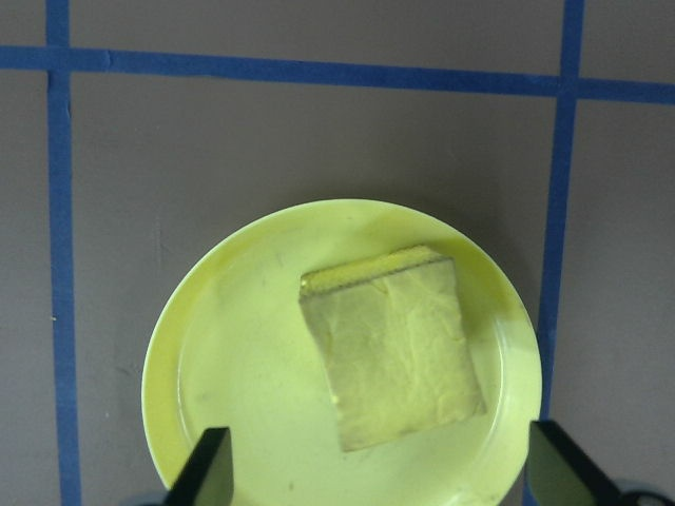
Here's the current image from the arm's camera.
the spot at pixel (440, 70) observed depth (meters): 0.228
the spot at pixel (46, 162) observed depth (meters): 0.220
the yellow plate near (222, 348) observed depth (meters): 0.233
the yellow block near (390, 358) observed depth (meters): 0.203
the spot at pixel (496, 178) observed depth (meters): 0.237
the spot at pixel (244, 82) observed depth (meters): 0.222
